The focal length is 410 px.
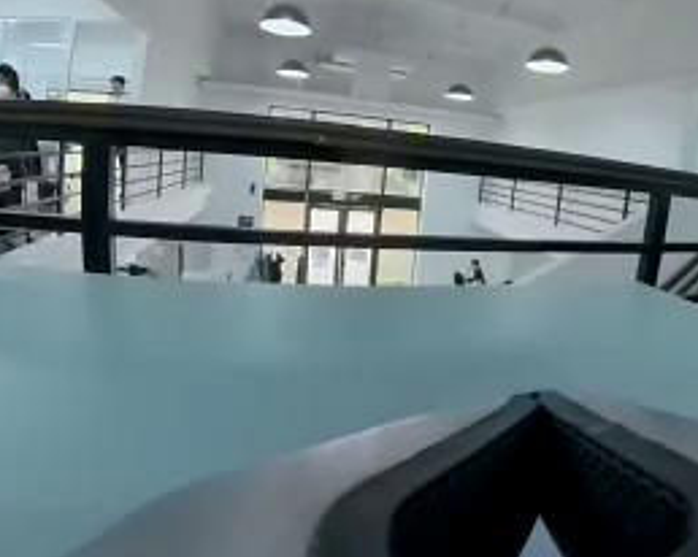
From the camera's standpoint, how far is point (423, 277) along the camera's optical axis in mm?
5708

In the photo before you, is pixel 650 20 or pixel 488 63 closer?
pixel 650 20

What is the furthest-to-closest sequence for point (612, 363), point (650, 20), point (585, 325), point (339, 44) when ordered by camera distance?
point (339, 44) → point (650, 20) → point (585, 325) → point (612, 363)

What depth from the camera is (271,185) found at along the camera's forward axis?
723.0 cm

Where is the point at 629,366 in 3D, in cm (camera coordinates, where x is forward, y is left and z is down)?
(41.5, -32.5, 12.0)

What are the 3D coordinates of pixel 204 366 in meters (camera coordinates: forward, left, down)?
(0.413, 0.144, 0.088)

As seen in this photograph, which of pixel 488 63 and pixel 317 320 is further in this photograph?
pixel 488 63

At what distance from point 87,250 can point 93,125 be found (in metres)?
0.252

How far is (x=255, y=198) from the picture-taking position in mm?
7312

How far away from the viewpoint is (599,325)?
53.9 centimetres

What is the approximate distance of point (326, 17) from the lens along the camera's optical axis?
5.643 meters

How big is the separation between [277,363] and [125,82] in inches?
229.98

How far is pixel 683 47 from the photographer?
324.9cm

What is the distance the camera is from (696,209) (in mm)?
2777

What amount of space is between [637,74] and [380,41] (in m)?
4.133

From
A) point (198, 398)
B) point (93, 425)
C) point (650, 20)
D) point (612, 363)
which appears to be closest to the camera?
point (93, 425)

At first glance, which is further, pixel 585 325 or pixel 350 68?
pixel 350 68

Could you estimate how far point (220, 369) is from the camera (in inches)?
16.14

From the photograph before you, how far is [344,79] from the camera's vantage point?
6.741 m

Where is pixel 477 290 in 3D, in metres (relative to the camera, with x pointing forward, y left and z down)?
(0.691, -0.222, 0.026)

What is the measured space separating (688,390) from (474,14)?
6.457 metres

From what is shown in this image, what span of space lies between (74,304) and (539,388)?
22.09 inches

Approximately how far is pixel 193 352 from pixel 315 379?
133mm
